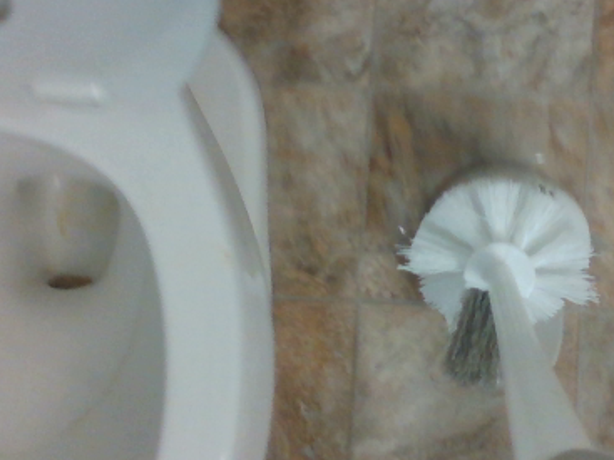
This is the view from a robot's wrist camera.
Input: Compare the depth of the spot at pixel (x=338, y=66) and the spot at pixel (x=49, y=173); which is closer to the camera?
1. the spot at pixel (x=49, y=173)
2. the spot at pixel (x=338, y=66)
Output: 1
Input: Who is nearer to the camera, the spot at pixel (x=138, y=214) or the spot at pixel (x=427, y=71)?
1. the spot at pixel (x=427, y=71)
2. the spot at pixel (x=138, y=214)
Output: 2
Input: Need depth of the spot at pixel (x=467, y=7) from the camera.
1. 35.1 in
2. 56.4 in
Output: 1
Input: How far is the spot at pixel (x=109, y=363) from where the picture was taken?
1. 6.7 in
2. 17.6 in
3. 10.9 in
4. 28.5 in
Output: 4
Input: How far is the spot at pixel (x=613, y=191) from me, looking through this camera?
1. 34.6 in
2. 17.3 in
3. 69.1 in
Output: 1
